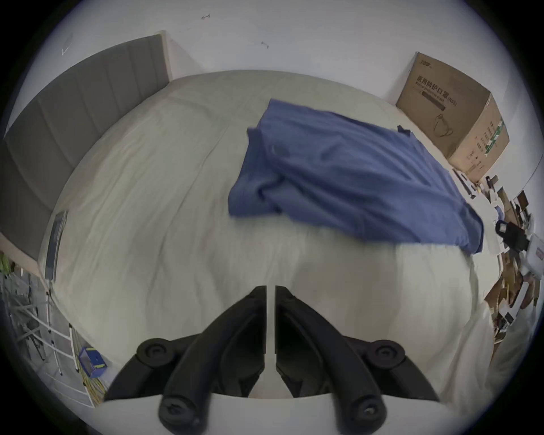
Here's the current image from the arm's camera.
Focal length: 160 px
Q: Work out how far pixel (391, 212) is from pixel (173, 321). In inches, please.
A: approximately 12.1 in
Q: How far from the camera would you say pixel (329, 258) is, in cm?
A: approximately 17.0 cm
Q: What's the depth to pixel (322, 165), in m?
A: approximately 0.223 m
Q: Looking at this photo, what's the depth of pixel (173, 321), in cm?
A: approximately 12.2 cm
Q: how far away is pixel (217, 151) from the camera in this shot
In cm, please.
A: approximately 24.5 cm
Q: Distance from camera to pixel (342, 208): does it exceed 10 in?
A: nope
